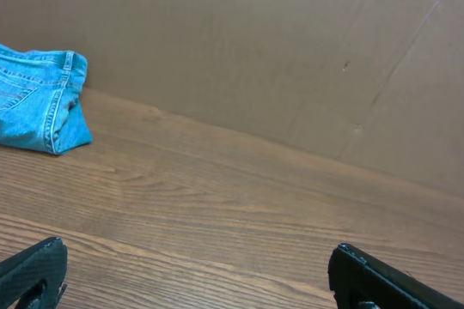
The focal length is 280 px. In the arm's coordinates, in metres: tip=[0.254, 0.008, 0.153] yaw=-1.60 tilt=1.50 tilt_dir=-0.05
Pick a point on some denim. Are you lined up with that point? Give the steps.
Denim: at (2, 94)
Where the gripper would land if lowered straight down: below the image
Error right in the image ≈ -0.249 m
Error up in the image ≈ 0.309 m
Image right, in the arm's axes = (cos(yaw), sin(yaw)) = (cos(-1.60), sin(-1.60)) = (-0.029, -1.000)
Image up, in the arm's axes = (-sin(yaw), cos(yaw)) = (1.000, -0.029)
Move = error right * image right + error up * image up = -0.249 * (-0.029, -1.000) + 0.309 * (1.000, -0.029) = (0.316, 0.240) m
Goal = tip + move = (0.254, 0.008) + (0.316, 0.240) = (0.570, 0.248) m
Distance to move = sqrt(0.316^2 + 0.240^2) = 0.397 m
Lined up (within 0.02 m)? 0.397 >= 0.02, so no
